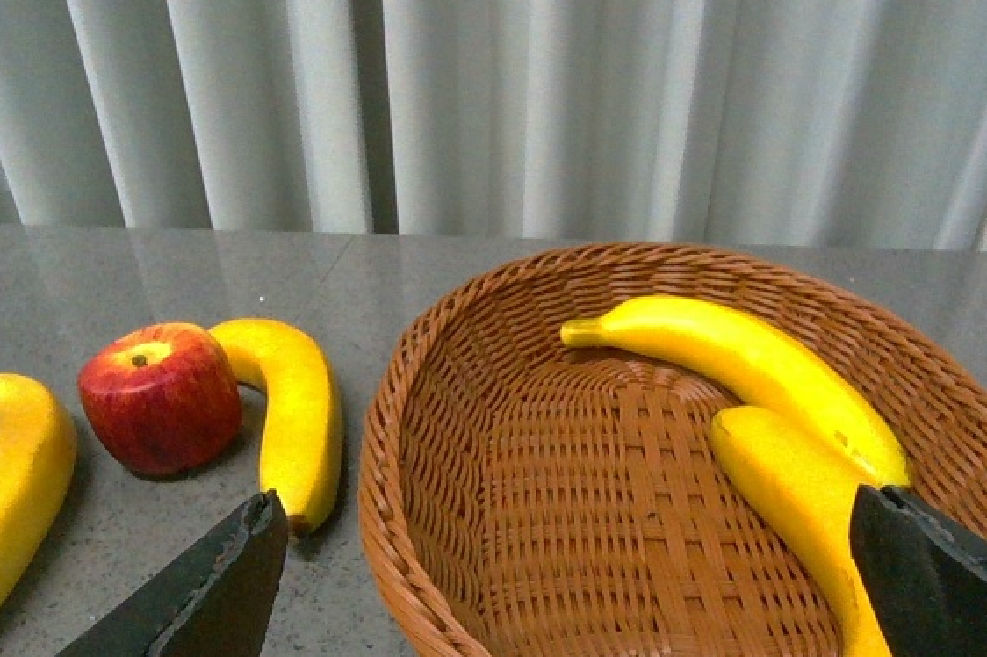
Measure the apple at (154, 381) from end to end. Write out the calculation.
Actual span ≈ 7.3 cm
Endpoints: (130, 333), (196, 466)
Span in pixels = √((196 - 130)² + (466 - 333)²) = 148 px
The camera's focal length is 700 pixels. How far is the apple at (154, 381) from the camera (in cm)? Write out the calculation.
Distance from the camera = focal length × actual span / span in pixels = 700 × 7.3 / 148 = 34.5 cm
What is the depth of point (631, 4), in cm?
56.0
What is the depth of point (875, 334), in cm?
35.4
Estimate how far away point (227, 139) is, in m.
0.61
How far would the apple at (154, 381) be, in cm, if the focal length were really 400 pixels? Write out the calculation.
Distance from the camera = focal length × actual span / span in pixels = 400 × 7.3 / 148 = 19.7 cm
